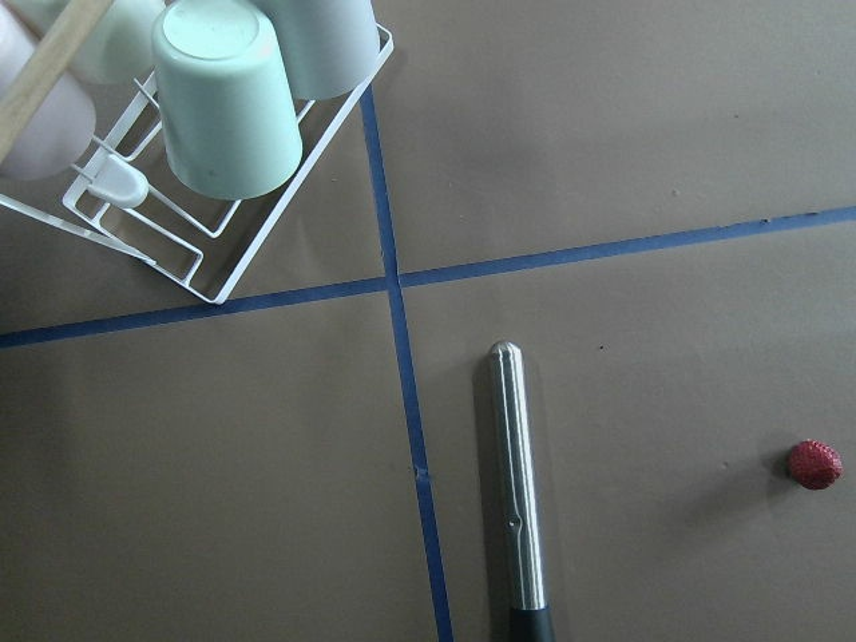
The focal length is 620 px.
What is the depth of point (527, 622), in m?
0.396
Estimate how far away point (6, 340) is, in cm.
43.1
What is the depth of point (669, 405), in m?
0.425
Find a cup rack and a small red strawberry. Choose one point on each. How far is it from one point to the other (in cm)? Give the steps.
Cup rack: at (191, 237), depth ≈ 43.4 cm
Small red strawberry: at (812, 462), depth ≈ 39.9 cm
Offset across the image ≈ 43.8 cm
Depth offset = 43.4 − 39.9 = 3.5 cm
Straight-line distance = √(offset across the image² + depth offset²) = √(43.8² + 3.5²) = 43.9 cm
